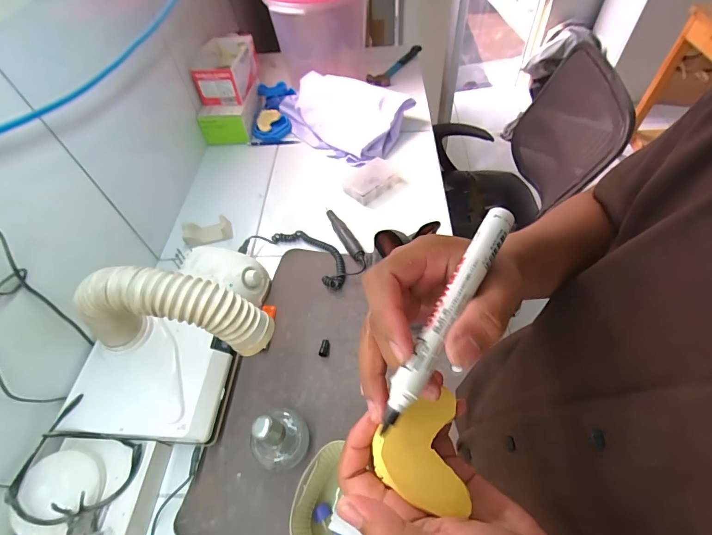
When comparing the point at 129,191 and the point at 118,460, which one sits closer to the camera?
the point at 118,460

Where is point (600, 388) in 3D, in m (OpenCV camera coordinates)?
(0.164, 0.081, 0.239)

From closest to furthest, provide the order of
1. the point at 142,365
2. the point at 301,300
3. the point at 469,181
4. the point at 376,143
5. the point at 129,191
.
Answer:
the point at 142,365 < the point at 301,300 < the point at 376,143 < the point at 129,191 < the point at 469,181

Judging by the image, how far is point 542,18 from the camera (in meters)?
1.970

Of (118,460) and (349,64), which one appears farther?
(349,64)

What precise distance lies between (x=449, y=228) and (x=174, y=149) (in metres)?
0.772

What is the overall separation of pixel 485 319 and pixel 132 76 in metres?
0.963

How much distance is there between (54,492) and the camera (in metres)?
0.430

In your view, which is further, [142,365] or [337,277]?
[337,277]

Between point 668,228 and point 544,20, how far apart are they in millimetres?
2360

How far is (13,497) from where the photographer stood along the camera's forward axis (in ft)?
1.346

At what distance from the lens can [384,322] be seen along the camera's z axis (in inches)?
7.19

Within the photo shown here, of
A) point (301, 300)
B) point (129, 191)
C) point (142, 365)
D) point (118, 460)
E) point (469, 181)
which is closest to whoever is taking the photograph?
point (118, 460)

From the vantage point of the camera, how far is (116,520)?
42.7cm

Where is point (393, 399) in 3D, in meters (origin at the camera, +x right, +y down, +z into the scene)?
(0.018, 0.065, 0.177)

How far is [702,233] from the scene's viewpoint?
0.199 m

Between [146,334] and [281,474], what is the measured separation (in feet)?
0.917

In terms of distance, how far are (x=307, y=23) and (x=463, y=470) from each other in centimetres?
107.4

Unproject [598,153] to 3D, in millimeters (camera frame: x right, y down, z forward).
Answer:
(1292, -605, 1899)

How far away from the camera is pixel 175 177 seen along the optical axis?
40.16 inches

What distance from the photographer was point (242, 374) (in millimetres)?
556

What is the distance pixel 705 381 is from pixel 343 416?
0.428 metres

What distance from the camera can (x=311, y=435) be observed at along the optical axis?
50.3 centimetres
